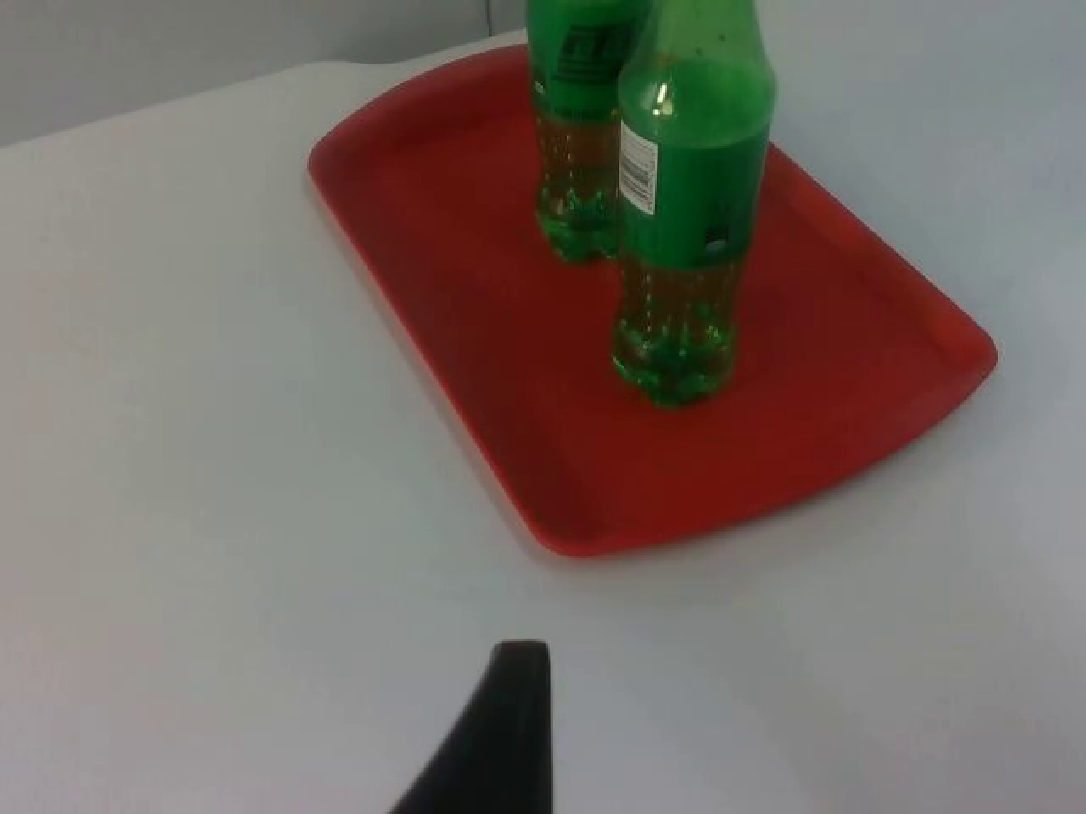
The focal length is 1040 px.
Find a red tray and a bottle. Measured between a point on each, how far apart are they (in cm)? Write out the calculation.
Red tray: pixel (857, 356), depth ≈ 53.4 cm
Bottle: pixel (699, 80), depth ≈ 39.3 cm
Offset across the image ≈ 13.8 cm
Depth offset = 53.4 − 39.3 = 14.1 cm
Distance = √(offset across the image² + depth offset²) = √(13.8² + 14.1²) = 19.7 cm
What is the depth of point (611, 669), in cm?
42.6
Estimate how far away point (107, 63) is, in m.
0.668
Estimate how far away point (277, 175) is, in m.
0.648
